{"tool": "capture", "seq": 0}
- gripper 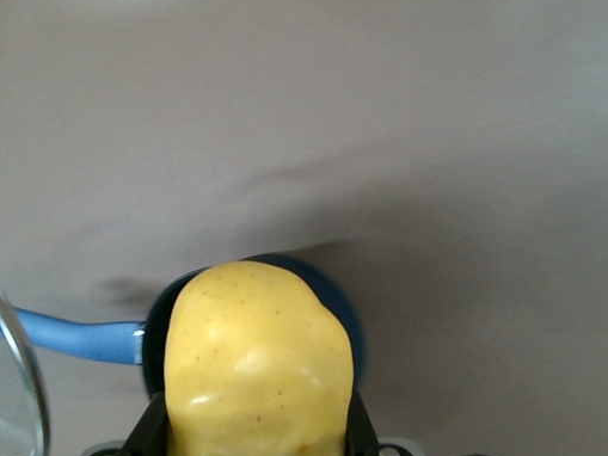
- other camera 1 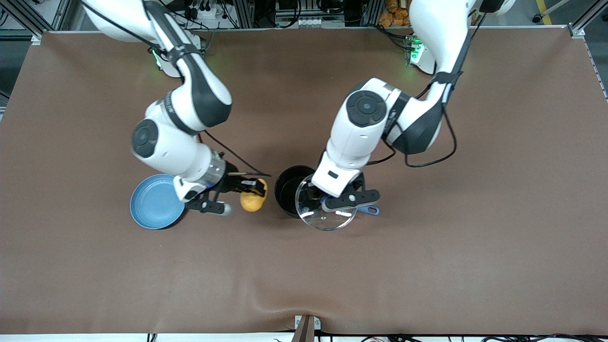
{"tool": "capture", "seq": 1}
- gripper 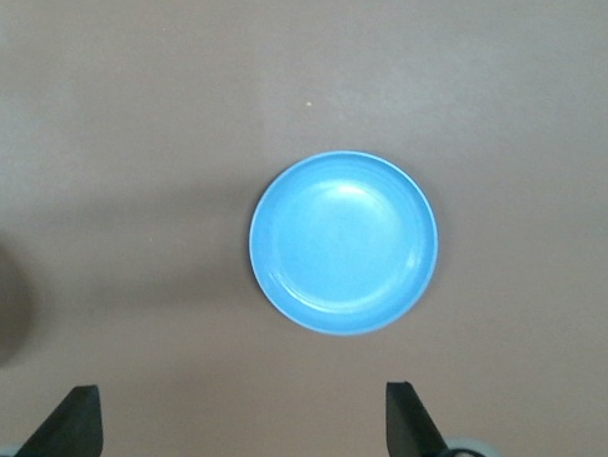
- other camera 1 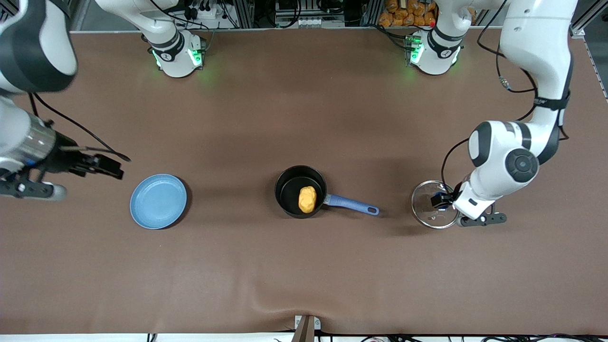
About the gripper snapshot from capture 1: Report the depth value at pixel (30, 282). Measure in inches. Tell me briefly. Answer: The camera is 21.7 in from pixel (30, 282).
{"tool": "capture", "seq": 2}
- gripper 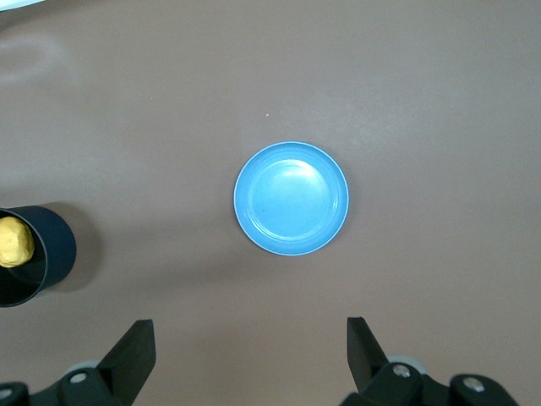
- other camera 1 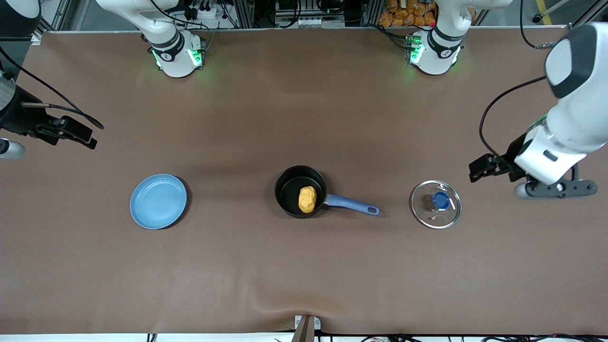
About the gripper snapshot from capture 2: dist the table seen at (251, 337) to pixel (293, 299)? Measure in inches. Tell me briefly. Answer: That's roughly 4.4 in.
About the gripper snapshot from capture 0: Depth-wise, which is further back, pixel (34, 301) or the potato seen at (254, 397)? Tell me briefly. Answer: Pixel (34, 301) is farther.
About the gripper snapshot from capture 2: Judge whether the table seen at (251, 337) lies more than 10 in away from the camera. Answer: Yep
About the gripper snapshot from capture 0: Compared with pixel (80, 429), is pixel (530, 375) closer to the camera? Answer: Yep
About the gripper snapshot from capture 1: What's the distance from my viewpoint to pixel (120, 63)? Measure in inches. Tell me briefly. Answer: 20.0 in.
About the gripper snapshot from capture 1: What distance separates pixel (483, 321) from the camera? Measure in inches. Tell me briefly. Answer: That's 21.6 in.
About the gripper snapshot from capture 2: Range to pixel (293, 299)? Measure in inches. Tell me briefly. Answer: It's roughly 23.8 in from the lens.
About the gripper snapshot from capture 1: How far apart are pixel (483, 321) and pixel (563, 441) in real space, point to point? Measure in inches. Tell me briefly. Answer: That's roughly 6.7 in.
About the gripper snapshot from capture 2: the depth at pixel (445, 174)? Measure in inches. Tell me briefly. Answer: Roughly 22.1 in from the viewpoint.
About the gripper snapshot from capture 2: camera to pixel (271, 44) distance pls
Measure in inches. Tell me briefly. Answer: Around 21.9 in.
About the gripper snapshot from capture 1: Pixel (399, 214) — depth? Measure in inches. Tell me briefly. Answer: Somewhere near 20.4 in.
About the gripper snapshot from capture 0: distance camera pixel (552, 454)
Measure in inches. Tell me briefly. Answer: Around 13.1 in.
